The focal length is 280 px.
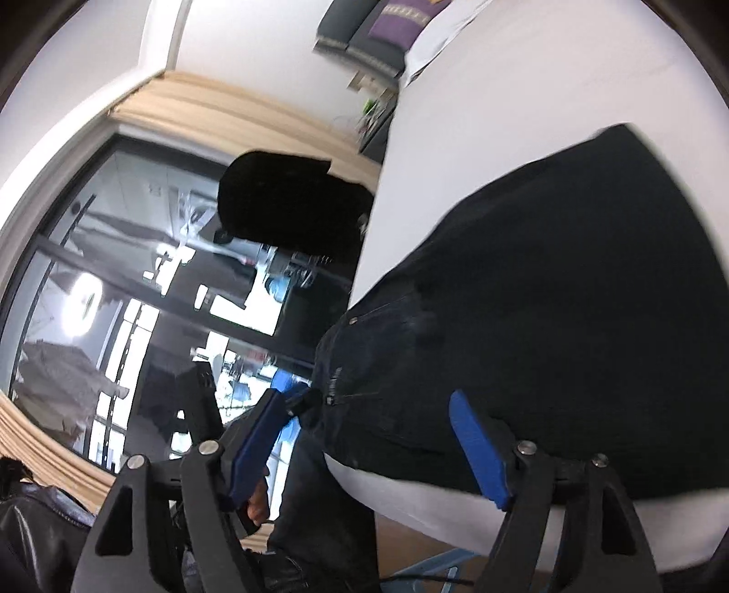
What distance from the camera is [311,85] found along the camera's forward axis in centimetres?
156.7

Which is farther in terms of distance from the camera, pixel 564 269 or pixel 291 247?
pixel 291 247

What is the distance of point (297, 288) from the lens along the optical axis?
5.437 ft

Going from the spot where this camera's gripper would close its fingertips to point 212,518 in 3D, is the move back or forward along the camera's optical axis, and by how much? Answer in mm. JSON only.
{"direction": "back", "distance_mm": 85}

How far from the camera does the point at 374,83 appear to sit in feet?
4.812

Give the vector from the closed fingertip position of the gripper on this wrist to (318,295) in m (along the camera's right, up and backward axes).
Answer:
(-0.273, 0.151, -1.576)

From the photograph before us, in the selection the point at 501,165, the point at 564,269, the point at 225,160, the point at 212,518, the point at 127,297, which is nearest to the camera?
the point at 212,518

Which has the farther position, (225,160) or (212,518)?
(225,160)

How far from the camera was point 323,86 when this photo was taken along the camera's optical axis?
5.171ft

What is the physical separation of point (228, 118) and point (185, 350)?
208.4cm

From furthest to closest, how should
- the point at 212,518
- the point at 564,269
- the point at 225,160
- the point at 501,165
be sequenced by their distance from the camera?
the point at 225,160, the point at 501,165, the point at 564,269, the point at 212,518

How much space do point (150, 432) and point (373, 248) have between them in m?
2.732

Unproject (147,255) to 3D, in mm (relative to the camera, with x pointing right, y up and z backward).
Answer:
(-1446, 391, -1446)

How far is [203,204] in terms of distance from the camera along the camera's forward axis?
6.067 feet

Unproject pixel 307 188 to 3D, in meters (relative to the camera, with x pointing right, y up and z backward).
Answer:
(-0.285, 0.647, -1.327)

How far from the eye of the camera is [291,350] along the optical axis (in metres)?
1.442

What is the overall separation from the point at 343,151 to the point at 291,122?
442mm

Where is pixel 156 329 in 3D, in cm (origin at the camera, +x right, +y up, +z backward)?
(-209.0, -15.6, -227.5)

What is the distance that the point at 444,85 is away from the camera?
52.3 centimetres

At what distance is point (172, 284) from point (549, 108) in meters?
2.849

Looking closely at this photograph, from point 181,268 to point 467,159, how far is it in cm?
274.9

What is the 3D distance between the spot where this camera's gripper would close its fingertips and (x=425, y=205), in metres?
0.341

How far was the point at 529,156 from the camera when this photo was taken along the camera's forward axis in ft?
0.703

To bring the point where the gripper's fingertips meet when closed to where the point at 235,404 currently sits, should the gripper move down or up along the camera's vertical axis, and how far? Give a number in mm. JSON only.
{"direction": "down", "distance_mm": 890}

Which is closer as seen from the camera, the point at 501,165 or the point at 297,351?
the point at 501,165

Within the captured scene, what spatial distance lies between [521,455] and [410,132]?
750 mm

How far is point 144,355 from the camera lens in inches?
83.84
